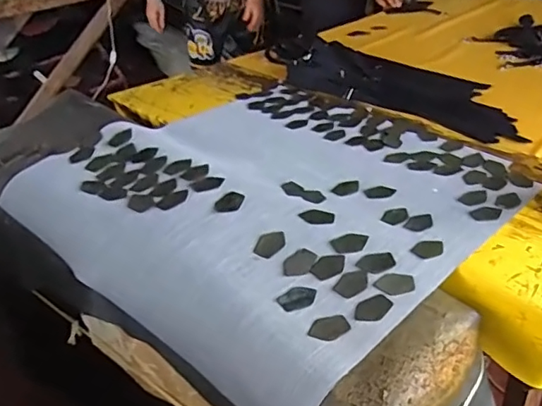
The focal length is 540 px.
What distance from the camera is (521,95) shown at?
4.184 feet

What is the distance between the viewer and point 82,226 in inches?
37.08

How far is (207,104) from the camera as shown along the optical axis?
138.6 centimetres

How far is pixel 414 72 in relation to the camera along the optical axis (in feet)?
4.806

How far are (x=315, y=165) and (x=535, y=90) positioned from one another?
660 mm

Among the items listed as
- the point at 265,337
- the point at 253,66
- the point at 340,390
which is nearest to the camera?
the point at 340,390

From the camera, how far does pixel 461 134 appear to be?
115.1 centimetres

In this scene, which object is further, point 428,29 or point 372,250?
point 428,29

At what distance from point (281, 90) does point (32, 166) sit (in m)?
0.611

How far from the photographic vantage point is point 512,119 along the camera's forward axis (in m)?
1.180

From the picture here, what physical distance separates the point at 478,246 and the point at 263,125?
0.603 meters

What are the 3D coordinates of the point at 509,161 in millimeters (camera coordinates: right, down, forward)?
(475, -85, 1020)

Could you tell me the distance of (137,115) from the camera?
4.530 ft

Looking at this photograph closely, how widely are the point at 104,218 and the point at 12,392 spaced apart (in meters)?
1.258

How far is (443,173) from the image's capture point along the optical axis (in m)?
1.003

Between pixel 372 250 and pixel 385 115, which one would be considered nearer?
pixel 372 250

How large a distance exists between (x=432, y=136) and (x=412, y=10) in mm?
1155

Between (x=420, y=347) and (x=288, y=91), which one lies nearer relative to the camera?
(x=420, y=347)

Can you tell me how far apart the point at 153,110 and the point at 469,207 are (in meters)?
0.829

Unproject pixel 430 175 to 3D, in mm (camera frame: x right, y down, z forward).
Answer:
(306, -53, 1002)

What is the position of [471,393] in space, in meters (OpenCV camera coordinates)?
(0.286, 0.274, 0.720)

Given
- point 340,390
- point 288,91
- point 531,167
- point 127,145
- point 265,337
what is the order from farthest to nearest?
1. point 288,91
2. point 127,145
3. point 531,167
4. point 265,337
5. point 340,390

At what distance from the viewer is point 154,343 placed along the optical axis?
2.643ft
